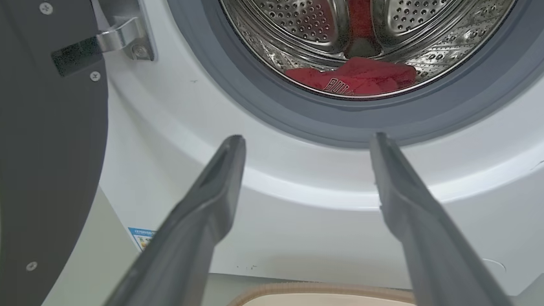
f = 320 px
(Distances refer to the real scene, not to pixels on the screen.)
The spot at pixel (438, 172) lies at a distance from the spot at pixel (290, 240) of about 21.6 centimetres.
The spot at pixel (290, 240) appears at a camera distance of 45.1 centimetres.
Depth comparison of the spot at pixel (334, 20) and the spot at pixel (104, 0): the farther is the spot at pixel (334, 20).
